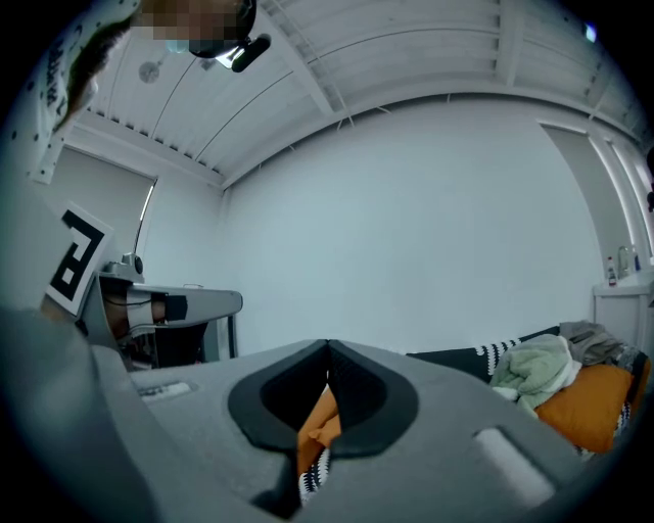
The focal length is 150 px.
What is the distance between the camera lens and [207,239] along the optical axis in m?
1.801

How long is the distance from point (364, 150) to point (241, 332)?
84.09 inches

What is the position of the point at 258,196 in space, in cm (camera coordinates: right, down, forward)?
(-82.6, -79.7, 167.5)

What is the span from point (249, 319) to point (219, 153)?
2119 millimetres

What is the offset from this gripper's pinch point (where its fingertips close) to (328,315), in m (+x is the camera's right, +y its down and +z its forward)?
(0.017, 0.314, 0.949)

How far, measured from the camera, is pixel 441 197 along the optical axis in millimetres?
826

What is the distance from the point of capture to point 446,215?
31.72 inches

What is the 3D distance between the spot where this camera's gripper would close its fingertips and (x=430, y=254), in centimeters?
95.9

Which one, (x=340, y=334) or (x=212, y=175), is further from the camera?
(x=212, y=175)

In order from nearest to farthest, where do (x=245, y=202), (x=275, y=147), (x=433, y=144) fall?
1. (x=433, y=144)
2. (x=275, y=147)
3. (x=245, y=202)

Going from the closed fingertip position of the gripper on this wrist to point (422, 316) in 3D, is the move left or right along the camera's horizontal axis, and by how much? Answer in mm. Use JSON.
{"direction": "right", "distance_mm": 564}

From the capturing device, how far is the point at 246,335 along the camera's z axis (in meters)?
1.413

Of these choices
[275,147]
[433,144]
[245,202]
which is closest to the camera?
[433,144]

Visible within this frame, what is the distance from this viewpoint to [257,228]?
1.571 metres

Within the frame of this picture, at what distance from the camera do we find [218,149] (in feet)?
4.830

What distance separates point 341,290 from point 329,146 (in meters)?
1.372

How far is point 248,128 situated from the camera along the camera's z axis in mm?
1298

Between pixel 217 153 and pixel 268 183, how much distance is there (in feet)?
3.025

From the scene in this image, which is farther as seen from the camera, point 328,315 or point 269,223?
point 269,223

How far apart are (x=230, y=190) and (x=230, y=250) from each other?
106.5cm

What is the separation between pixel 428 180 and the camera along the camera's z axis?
0.876 m

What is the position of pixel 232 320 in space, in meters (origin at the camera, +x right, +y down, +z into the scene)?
(-1.017, 0.615, 1.456)

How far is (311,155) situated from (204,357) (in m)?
2.288

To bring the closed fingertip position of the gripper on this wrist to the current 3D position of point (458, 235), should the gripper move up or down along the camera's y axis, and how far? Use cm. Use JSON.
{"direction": "up", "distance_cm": 22.0}

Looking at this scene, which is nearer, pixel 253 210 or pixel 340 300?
pixel 340 300

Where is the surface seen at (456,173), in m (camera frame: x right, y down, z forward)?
(0.889, -0.620, 0.787)

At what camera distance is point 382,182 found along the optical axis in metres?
1.027
